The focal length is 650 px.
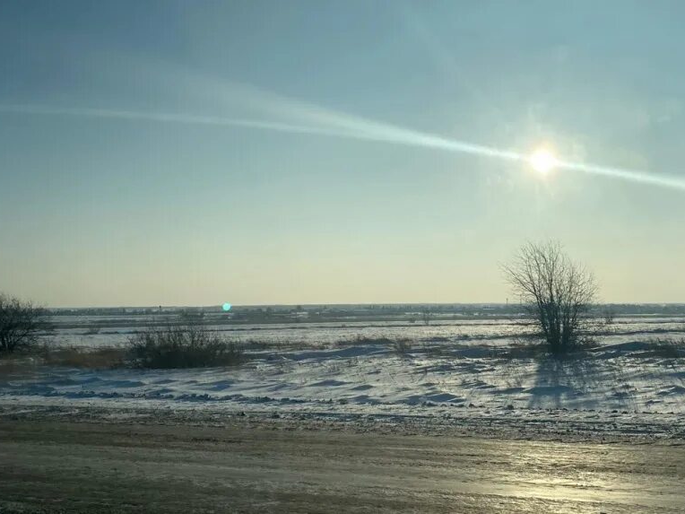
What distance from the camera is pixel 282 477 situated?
29.1 feet

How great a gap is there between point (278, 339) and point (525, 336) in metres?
22.2

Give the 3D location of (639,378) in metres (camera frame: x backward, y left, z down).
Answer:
(-20.73, -9.63, 3.93)

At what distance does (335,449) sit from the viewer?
1078cm

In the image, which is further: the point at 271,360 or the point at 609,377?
the point at 271,360

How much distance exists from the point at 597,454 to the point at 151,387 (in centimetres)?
1658

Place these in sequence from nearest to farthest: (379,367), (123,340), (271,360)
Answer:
(379,367) < (271,360) < (123,340)

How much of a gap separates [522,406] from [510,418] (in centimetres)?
226

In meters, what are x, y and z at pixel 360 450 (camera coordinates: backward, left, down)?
(-10.64, -0.30, 3.16)

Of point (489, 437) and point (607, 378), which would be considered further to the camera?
point (607, 378)

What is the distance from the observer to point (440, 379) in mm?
22252

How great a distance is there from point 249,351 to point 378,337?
14220 millimetres

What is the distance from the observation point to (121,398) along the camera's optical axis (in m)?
19.5

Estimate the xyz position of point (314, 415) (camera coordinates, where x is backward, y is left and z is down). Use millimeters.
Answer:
(-14930, 636, 3619)

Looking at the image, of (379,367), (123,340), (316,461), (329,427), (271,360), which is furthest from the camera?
(123,340)

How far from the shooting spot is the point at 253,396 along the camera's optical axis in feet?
63.5

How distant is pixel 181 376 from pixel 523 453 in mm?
18553

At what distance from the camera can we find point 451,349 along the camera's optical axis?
37022 millimetres

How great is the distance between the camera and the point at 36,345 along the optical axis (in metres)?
44.5

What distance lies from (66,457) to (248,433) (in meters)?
3.27

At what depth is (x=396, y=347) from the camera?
38.2 m

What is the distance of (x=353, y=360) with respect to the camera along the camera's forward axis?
31165mm

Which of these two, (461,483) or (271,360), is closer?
(461,483)
